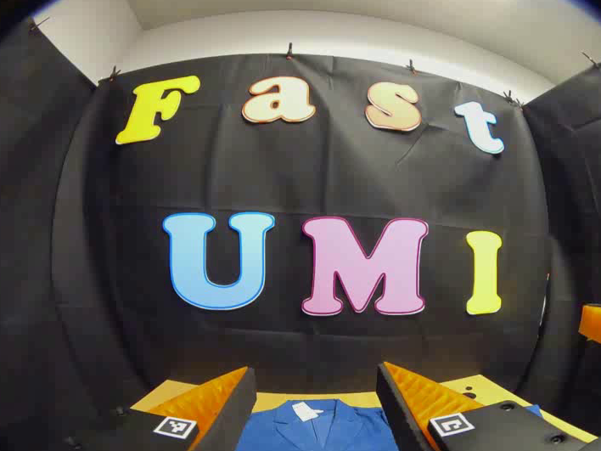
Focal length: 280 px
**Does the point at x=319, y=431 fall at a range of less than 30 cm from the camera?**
no

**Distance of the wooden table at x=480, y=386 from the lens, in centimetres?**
approximately 59.9 cm

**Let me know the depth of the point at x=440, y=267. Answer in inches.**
approximately 29.7 in

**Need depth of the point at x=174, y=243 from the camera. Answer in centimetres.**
approximately 78.5 cm

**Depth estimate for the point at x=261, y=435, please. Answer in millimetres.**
approximately 452 mm

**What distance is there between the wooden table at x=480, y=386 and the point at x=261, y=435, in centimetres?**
approximately 72.1 cm

